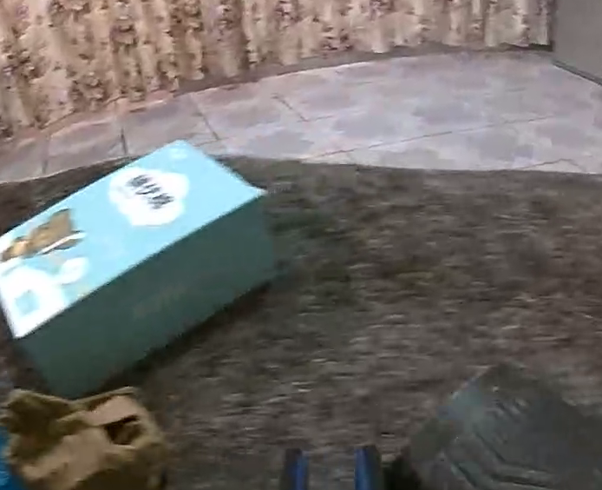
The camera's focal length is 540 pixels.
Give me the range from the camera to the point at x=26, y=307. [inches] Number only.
6.7
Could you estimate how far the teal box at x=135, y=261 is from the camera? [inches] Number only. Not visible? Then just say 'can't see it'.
7.1
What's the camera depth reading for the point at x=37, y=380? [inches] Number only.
7.9
